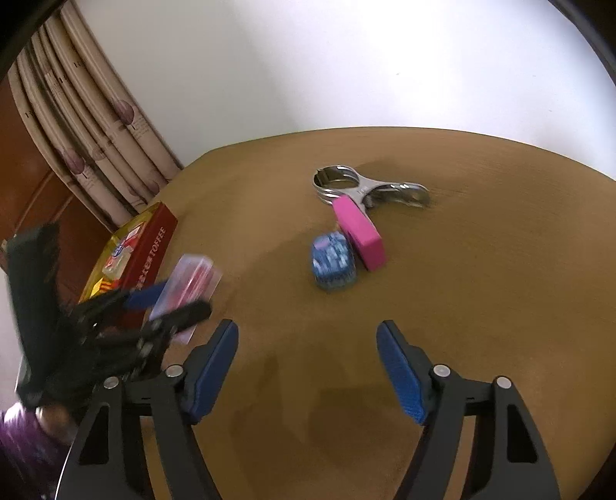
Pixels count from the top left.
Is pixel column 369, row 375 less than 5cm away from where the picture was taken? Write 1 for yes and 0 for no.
0
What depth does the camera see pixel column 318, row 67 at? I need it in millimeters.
282mm
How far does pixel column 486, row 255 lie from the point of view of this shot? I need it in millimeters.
133mm
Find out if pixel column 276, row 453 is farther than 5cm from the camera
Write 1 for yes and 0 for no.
1
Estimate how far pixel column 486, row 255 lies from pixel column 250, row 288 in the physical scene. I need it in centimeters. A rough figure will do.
19cm
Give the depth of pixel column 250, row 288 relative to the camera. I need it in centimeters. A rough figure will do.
20cm
